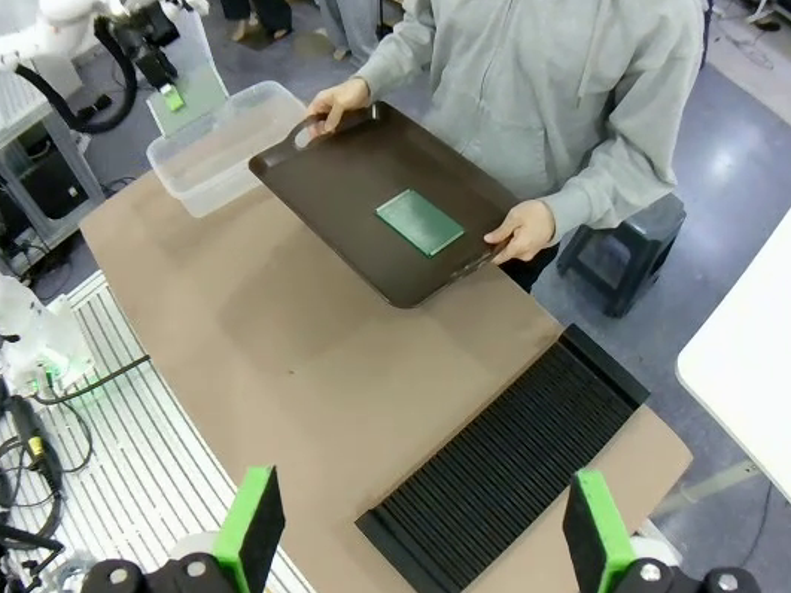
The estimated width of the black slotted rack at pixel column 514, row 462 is 17.8 cm.
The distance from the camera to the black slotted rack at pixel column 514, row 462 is 79.0 cm.
